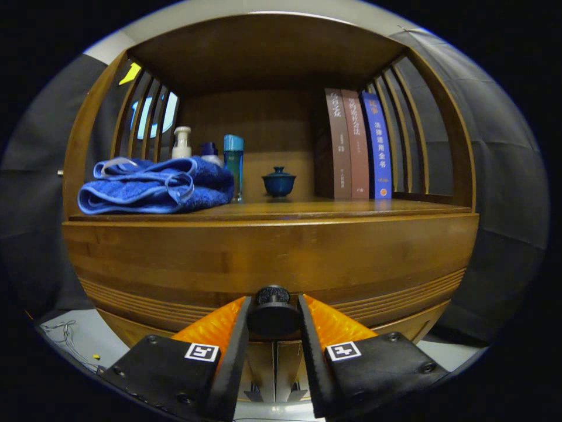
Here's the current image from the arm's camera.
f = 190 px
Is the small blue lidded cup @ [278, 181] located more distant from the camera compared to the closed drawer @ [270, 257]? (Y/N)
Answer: Y.
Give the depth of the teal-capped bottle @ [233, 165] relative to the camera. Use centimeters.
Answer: 34.8 cm.
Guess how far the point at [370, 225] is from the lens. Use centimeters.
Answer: Close to 14.8 cm.
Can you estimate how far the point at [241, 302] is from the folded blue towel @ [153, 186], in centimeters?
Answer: Looks like 14.3 cm.
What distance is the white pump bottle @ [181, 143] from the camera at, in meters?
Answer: About 0.344 m.
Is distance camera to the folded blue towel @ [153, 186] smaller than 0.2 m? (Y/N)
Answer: Y.
